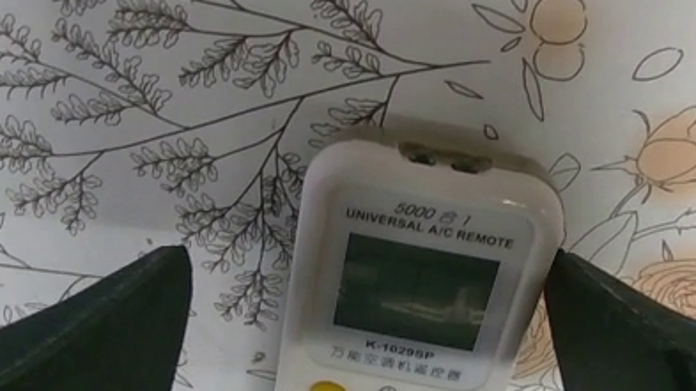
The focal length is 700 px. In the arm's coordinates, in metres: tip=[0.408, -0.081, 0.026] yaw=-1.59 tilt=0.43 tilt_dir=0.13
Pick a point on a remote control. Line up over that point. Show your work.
Remote control: pixel (425, 246)
Spot straight below the gripper: (367, 265)
Gap right in the image ~ 0.012 m
Gap up in the image ~ 0.013 m
Image right, in the arm's axes = (cos(yaw), sin(yaw)) = (cos(-1.59), sin(-1.59)) = (-0.019, -1.000)
Image up, in the arm's axes = (-sin(yaw), cos(yaw)) = (1.000, -0.019)
Move = gap right * image right + gap up * image up = 0.012 * (-0.019, -1.000) + 0.013 * (1.000, -0.019) = (0.013, -0.012) m
Target = tip + move = (0.408, -0.081) + (0.013, -0.012) = (0.421, -0.093) m
Distance to move = sqrt(0.013**2 + (-0.012)**2) = 0.018 m
Lined up before the move (within 0.02 m)? 0.018 < 0.02, so yes
